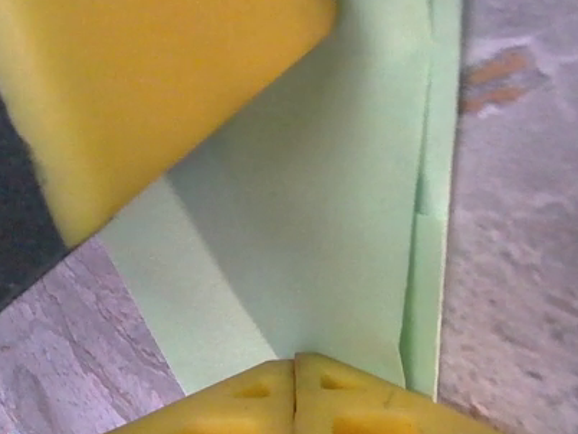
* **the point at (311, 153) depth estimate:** 8 cm
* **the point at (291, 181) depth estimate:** 9 cm
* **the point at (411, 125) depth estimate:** 7 cm
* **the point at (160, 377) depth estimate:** 13 cm
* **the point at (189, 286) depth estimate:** 11 cm
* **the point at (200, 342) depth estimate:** 12 cm
